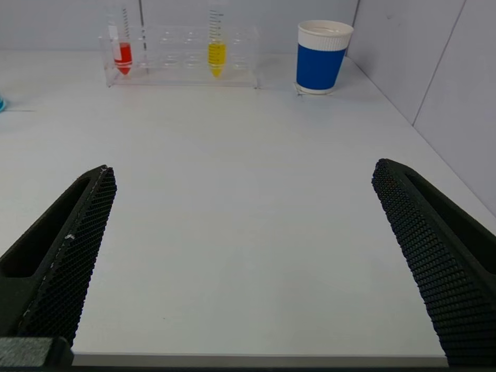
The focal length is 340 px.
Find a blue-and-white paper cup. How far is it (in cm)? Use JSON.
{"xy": [323, 37], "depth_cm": 46.1}
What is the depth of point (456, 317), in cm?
7.9
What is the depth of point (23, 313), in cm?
6.9
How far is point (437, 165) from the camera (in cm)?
38.1
